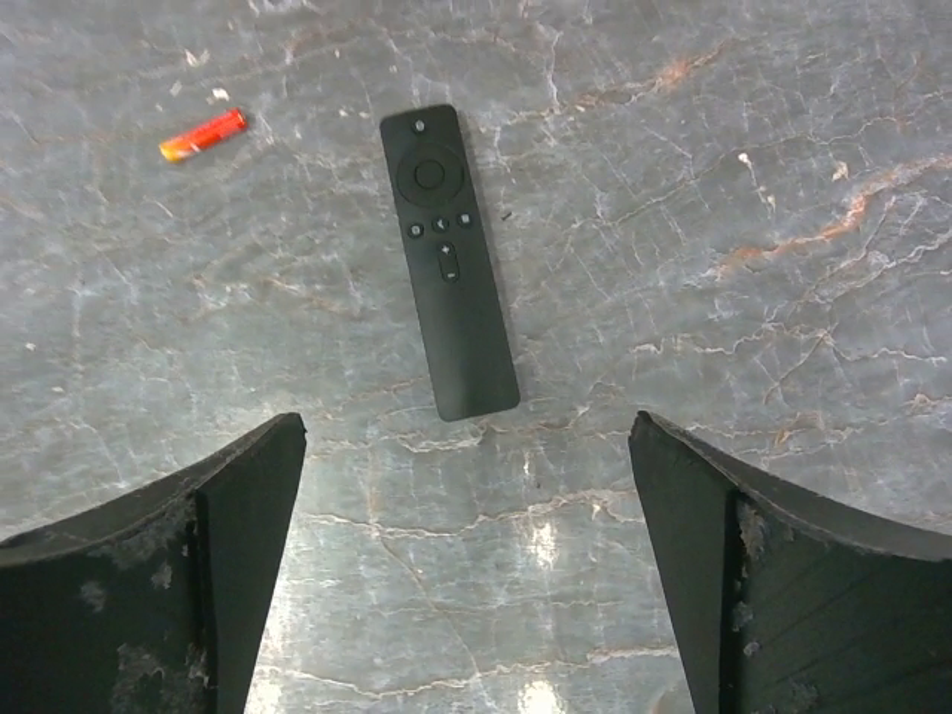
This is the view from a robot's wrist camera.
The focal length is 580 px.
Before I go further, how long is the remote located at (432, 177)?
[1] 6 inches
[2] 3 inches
1
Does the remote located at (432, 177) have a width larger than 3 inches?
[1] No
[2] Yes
1
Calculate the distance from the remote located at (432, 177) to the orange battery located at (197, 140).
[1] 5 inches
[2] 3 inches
1
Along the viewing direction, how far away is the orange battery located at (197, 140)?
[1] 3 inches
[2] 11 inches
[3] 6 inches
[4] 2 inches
2
